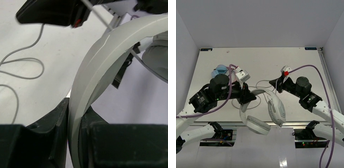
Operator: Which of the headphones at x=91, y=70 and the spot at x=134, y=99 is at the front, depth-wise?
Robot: the headphones at x=91, y=70
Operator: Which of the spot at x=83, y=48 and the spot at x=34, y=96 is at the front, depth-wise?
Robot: the spot at x=34, y=96
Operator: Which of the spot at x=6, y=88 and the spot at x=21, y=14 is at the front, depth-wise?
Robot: the spot at x=21, y=14
